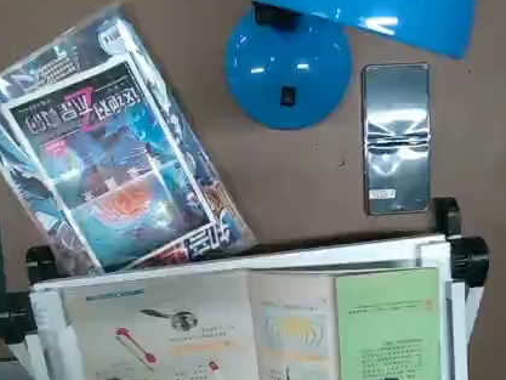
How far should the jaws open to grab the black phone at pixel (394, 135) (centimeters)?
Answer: 7.7 centimeters
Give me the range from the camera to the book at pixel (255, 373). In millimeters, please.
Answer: 454 millimeters
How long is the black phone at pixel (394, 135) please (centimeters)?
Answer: 17.0 centimeters
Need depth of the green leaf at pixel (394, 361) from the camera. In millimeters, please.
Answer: 399 millimeters
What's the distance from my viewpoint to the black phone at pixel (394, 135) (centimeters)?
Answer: 53.3 centimeters
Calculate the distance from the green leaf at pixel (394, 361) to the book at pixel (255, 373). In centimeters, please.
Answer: 13.6 centimeters
